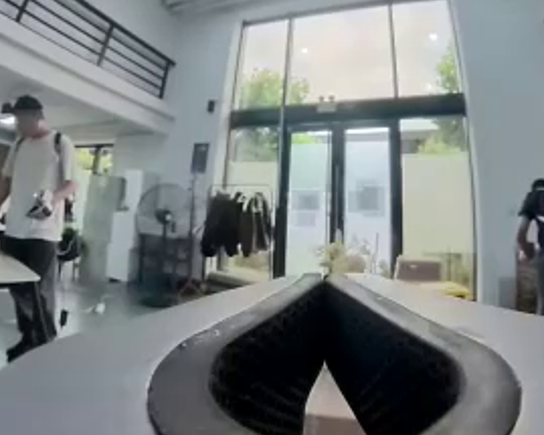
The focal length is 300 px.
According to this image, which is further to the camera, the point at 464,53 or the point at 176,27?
the point at 176,27

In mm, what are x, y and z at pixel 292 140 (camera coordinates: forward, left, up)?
(4165, -272, 1058)

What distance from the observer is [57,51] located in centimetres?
270.7

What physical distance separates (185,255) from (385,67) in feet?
12.301

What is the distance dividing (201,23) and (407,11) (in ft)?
11.249

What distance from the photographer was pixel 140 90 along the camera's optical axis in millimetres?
3908

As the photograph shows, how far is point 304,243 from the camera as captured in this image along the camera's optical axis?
13.459ft

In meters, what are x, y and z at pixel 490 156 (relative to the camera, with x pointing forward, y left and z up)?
(2.932, -2.479, 0.564)

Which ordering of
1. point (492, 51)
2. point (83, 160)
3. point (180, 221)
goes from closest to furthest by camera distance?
point (492, 51), point (180, 221), point (83, 160)

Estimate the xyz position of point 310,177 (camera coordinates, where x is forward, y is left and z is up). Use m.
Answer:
(4.063, -0.509, 0.528)

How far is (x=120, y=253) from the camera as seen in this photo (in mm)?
4379

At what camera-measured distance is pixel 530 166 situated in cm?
274.5

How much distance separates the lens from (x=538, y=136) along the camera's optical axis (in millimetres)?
2674

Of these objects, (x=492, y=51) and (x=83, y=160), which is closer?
(x=492, y=51)

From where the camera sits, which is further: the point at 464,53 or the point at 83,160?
the point at 83,160

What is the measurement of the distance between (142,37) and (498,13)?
17.176ft

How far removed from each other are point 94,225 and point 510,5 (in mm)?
6875

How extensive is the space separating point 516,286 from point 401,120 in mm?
2355

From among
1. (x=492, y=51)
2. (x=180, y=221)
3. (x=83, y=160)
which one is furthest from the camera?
(x=83, y=160)

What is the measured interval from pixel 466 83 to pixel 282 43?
2800 millimetres

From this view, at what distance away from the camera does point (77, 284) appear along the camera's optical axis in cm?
419.6

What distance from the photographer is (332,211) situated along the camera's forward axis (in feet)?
12.925

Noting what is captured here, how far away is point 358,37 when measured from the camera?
3729mm
